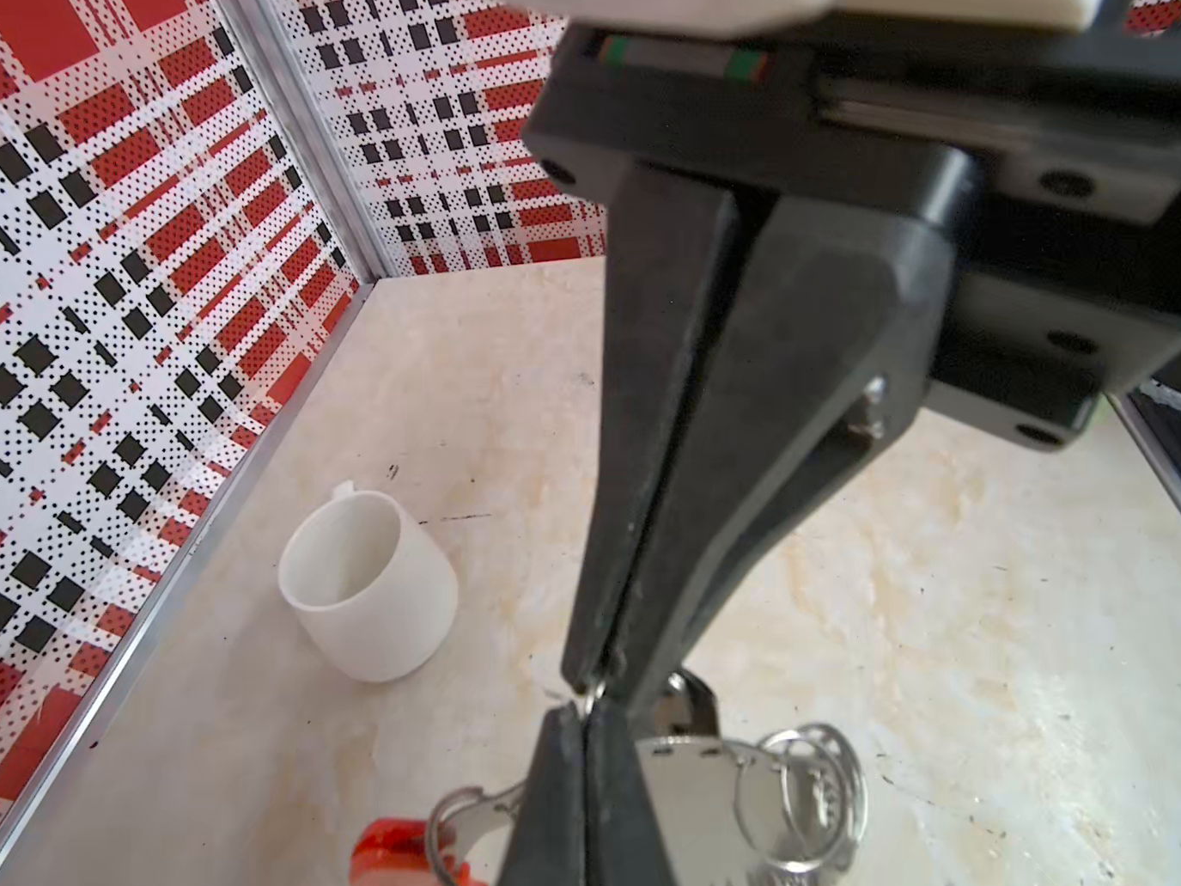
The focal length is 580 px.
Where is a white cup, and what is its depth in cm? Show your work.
Location: (362, 611)
Edges: (303, 521), (433, 651)
Span in pixels = sqrt((433 - 303)**2 + (651 - 521)**2) = 184 px
Actual span ~ 11.6 cm
Depth = focal length * actual span / span in pixels = 580 * 11.6 / 184 = 36.6 cm
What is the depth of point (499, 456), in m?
0.502
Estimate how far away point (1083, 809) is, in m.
0.275
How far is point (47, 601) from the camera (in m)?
0.440
